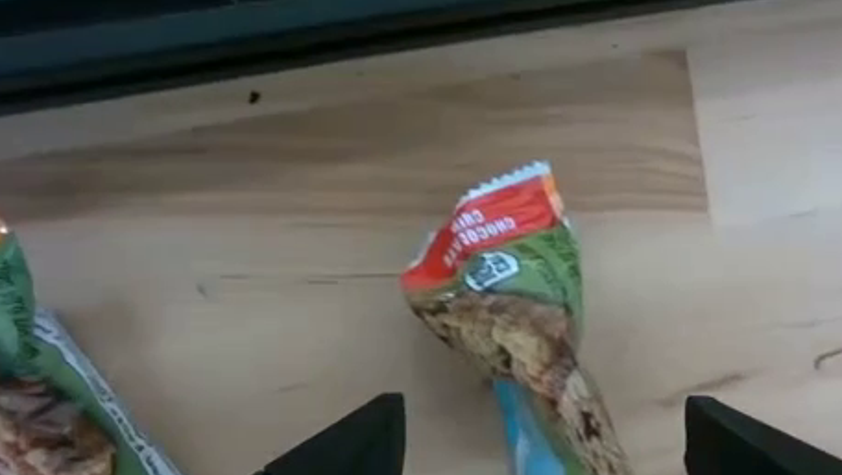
[request] Mirror the photo across its vertical centre line. From the red-and-blue granola bar near [541, 442], which way is the green-wrapped bar near [6, 394] now, right or left?
[reply] right
[request] As the camera sees it, on which side, right or left, is the green-wrapped bar near [6, 394] free to be touched without a sideways swipe also catching the red-and-blue granola bar near [541, 442]?
[reply] left
